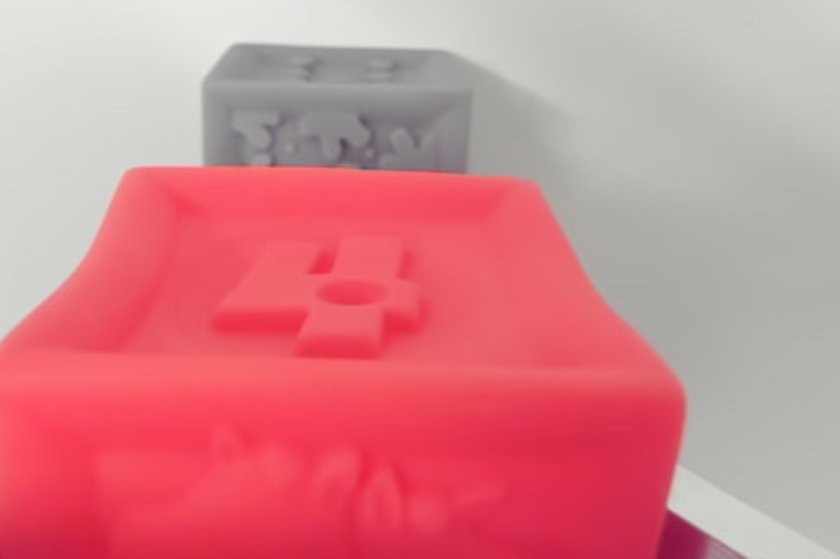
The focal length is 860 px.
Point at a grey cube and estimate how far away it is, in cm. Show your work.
Location: (368, 108)
Edge pixels: (203, 103), (468, 110)
Size in pixels = sqrt((468 - 203)**2 + (110 - 103)**2) = 265 px
Actual size ~ 5.4 cm
Depth = focal length * actual size / size in pixels = 860 * 5.4 / 265 = 17.5 cm
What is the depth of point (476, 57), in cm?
22.4
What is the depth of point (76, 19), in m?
0.222
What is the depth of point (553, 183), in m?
0.234
